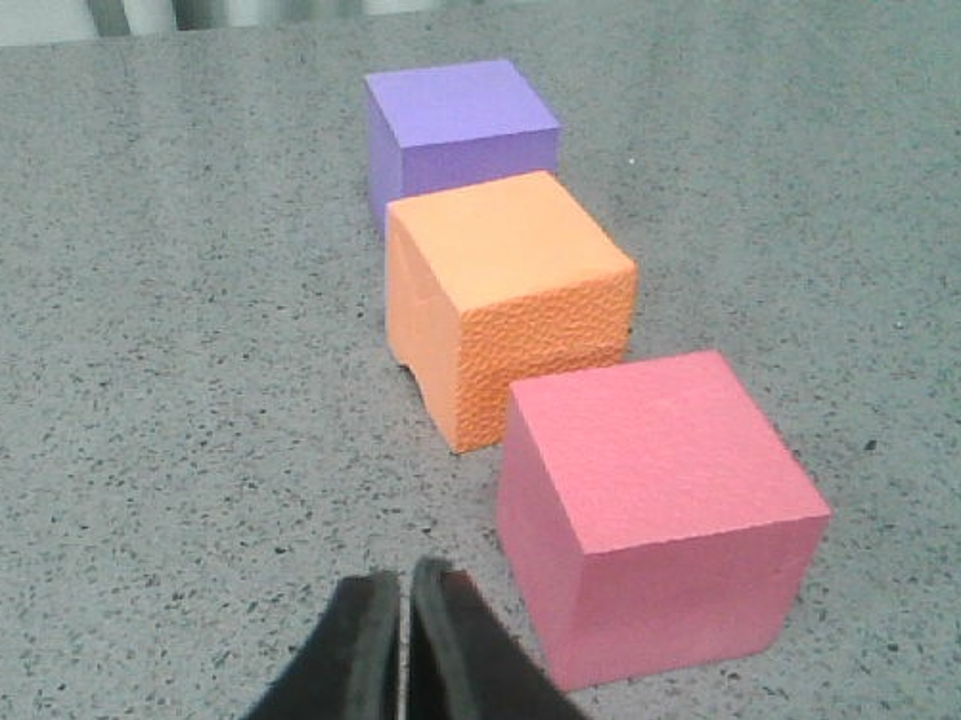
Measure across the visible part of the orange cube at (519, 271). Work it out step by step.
Physical span: about 8.5 cm
Endpoints: (394, 355), (593, 223)
Span in the image = sqrt((593 - 394)^2 + (355 - 223)^2) = 239 px
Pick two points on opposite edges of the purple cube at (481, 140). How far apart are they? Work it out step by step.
Physical span: about 7.8 cm
Endpoints: (370, 153), (558, 132)
Span in the image = sqrt((558 - 370)^2 + (153 - 132)^2) = 189 px
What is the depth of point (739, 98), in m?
0.491
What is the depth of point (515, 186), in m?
0.317
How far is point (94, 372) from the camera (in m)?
0.340
